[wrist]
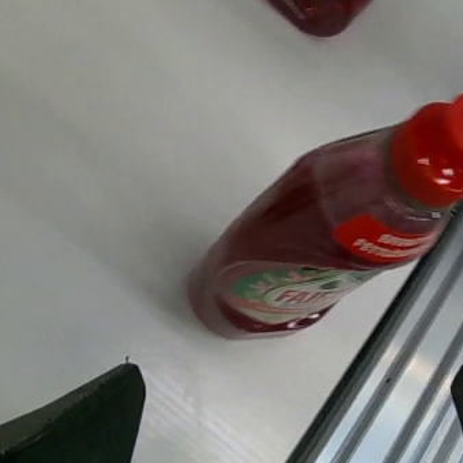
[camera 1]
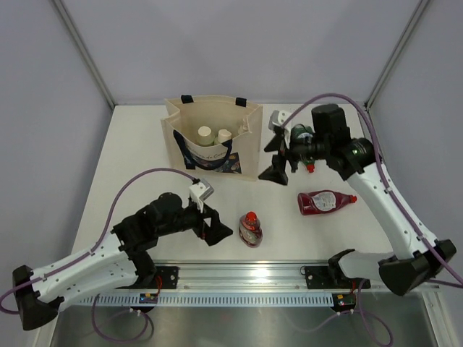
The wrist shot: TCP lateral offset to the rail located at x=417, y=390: 7.5 cm right
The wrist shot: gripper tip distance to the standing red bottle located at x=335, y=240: 6.1 cm
